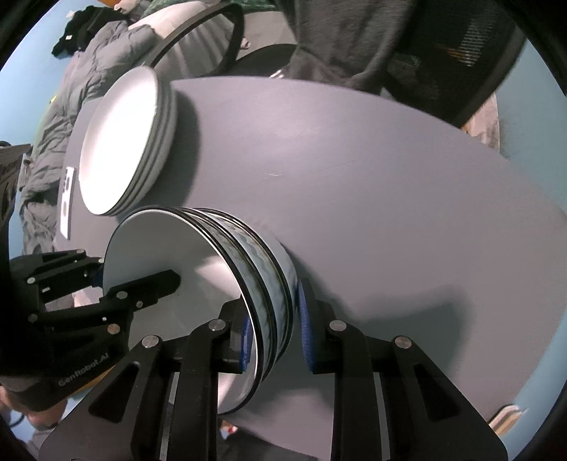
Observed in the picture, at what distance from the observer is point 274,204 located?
0.17 m

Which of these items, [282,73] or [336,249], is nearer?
[336,249]

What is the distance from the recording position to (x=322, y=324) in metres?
0.08

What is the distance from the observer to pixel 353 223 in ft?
0.48

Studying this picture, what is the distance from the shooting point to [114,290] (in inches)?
4.18

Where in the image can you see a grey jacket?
(60, 124)

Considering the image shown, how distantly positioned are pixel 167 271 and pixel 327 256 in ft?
0.38

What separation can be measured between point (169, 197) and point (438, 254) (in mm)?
241

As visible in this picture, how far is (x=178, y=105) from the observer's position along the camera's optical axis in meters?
0.19

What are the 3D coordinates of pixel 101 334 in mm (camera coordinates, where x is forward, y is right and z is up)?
(78, -91, -55)

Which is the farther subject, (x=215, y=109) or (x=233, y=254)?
(x=215, y=109)

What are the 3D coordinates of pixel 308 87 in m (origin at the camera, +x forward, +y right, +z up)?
(0.151, 0.027, 0.118)

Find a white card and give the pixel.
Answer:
[66, 202]

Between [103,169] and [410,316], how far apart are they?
373mm

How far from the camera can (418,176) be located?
5.12 inches

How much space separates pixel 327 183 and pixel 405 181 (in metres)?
0.06

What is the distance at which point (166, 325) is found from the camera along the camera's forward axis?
0.14 m

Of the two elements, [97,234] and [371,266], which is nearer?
[371,266]

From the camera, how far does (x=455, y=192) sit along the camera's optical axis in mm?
120
